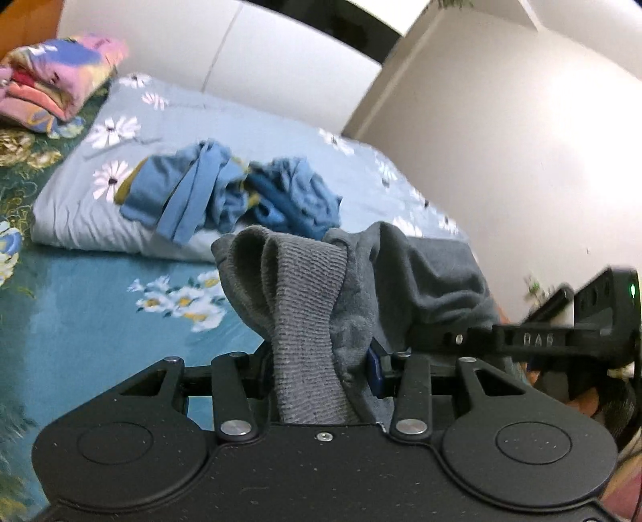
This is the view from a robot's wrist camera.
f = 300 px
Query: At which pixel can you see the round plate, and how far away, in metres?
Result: I don't see any round plate in this image.
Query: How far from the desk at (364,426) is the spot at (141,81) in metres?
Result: I don't see any desk in this image.
Query: Compare the spot at (143,129) with the spot at (259,43): which one is closer to the camera?
Result: That's the spot at (143,129).
Query: What's the camera's distance to the teal floral bedspread at (80,321) in metres?
Result: 0.37 metres or so.
